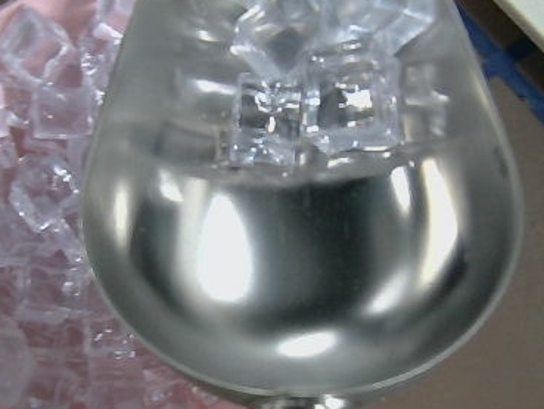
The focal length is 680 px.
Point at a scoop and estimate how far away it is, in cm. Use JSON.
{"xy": [307, 290], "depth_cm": 13.0}
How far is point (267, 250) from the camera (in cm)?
13.2
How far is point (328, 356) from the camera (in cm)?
12.8
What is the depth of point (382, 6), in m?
0.14
